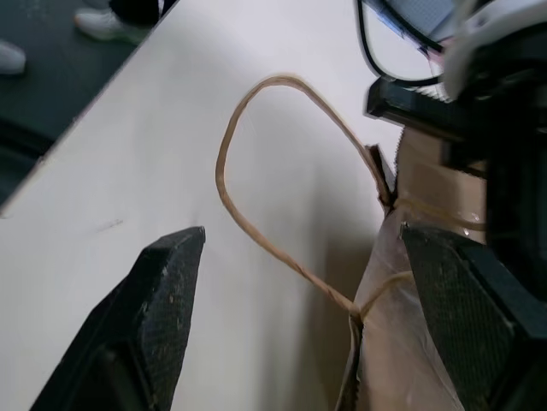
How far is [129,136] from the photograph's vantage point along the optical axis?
0.202 m

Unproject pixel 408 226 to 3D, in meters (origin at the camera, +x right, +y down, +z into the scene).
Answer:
(0.042, 0.006, 0.099)

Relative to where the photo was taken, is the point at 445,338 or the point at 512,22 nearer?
the point at 445,338

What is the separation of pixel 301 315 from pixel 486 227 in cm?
12.0

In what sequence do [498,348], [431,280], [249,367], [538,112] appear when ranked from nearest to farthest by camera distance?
[498,348] → [431,280] → [538,112] → [249,367]

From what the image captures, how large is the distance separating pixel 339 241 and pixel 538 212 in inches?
6.06

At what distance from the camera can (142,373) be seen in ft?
0.199

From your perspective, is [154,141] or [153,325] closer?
[153,325]

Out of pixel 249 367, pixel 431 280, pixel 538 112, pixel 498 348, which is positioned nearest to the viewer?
pixel 498 348

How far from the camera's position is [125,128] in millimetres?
204

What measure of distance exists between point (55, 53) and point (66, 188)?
100.9 cm

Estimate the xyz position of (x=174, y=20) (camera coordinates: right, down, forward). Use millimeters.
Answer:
(-78, -155, 281)

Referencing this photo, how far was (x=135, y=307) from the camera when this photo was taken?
0.204 feet

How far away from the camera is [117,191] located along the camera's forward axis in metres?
0.182

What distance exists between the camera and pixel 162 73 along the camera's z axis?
0.798ft

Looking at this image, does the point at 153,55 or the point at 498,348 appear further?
the point at 153,55

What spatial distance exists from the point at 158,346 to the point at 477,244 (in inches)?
2.89

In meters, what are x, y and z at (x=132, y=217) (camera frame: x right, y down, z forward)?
(-0.072, 0.006, 0.179)

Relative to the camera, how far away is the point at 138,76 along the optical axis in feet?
0.752

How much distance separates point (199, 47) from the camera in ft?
0.916

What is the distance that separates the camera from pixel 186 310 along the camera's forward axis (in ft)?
0.272

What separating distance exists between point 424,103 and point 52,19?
1208 millimetres

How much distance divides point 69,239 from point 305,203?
155mm
